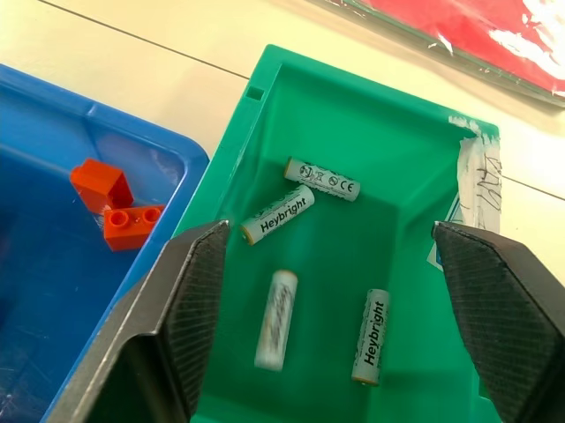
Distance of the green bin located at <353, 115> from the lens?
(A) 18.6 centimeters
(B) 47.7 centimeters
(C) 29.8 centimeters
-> A
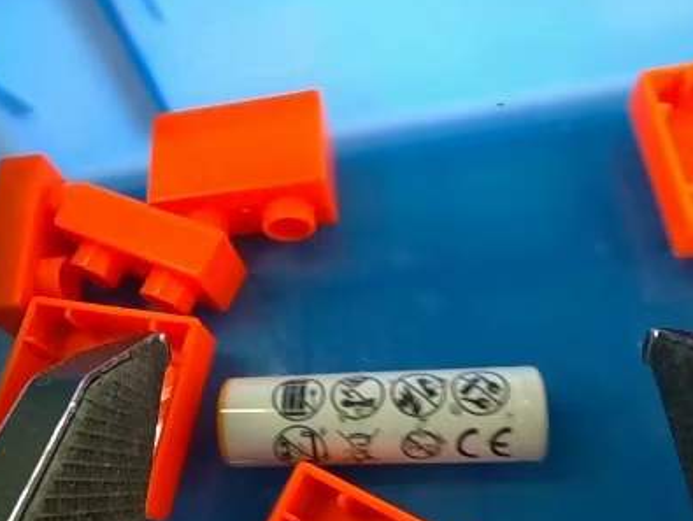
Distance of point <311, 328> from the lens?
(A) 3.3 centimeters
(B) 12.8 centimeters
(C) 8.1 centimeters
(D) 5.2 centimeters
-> B
